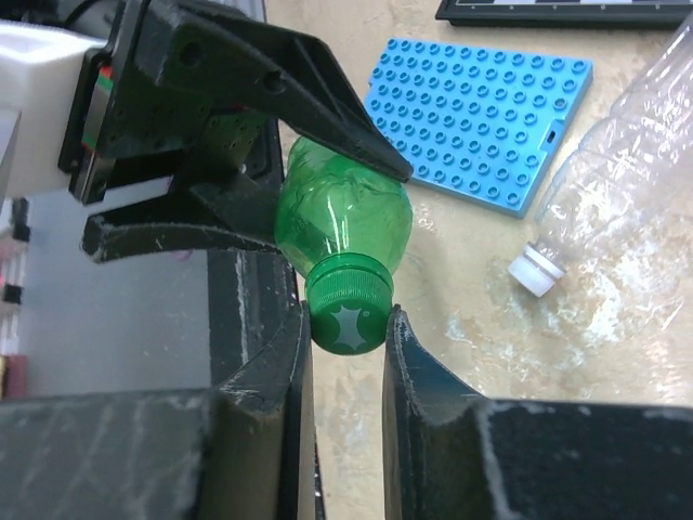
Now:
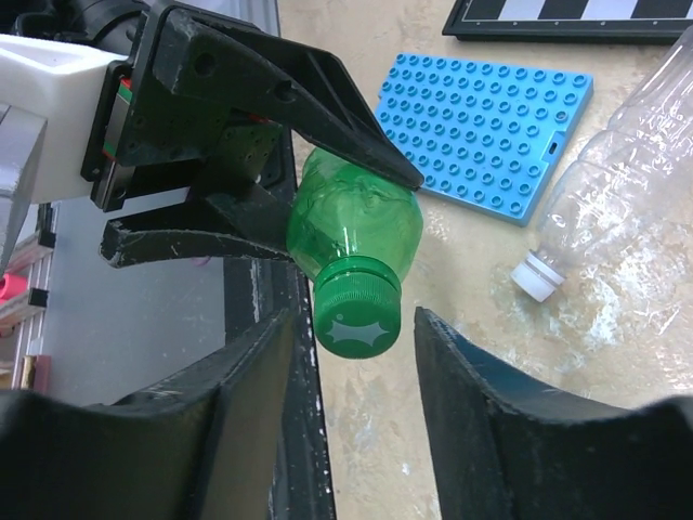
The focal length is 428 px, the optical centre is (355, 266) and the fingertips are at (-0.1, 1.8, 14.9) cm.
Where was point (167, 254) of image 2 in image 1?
[151, 247]
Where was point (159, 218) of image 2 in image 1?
[143, 211]
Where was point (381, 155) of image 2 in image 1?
[371, 147]
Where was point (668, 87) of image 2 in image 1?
[673, 72]
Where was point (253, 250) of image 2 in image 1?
[240, 243]
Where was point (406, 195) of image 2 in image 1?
[396, 188]
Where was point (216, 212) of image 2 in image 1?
[200, 204]
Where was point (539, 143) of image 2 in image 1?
[537, 132]
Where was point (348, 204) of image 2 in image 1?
[338, 198]
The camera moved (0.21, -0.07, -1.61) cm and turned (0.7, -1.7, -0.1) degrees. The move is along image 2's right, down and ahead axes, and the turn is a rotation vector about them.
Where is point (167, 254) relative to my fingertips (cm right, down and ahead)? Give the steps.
In image 1: (151, 247)
Lens distortion: small
Corrected for the turn = (151, 247) rotated by (-0.7, 1.7, 0.1) degrees = (166, 252)
Parallax in y = 252 − 254 = -2 px, too small to triangulate
Depth by eye ≈ 18.9 cm
Right of the camera = (x − centre x) × depth / focal length = (167 − 355) × 18.9 / 428 = -8.3 cm
Down from the camera = (y − centre y) × depth / focal length = (254 − 266) × 18.9 / 428 = -0.5 cm
From the fingertips = (right, down, depth) − fingertips = (-8.3, -0.5, 18.9) − (-0.1, 1.8, 14.9) = (-8.2, -2.3, 4.0) cm
If I closed now, would that point be between the fingertips? no
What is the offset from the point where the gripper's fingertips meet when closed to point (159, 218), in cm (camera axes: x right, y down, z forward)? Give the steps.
In image 1: (143, 211)
Lens distortion: small
Corrected for the turn = (143, 211) rotated by (-0.7, 1.7, 0.1) degrees = (159, 217)
Parallax in y = 217 − 218 = -1 px, too small to triangulate
Depth by eye ≈ 18.3 cm
Right of the camera = (x − centre x) × depth / focal length = (159 − 355) × 18.3 / 428 = -8.4 cm
Down from the camera = (y − centre y) × depth / focal length = (218 − 266) × 18.3 / 428 = -2.1 cm
From the fingertips = (right, down, depth) − fingertips = (-8.4, -2.1, 18.3) − (-0.1, 1.8, 14.9) = (-8.3, -3.9, 3.4) cm
If I closed now, would that point be between the fingertips? no
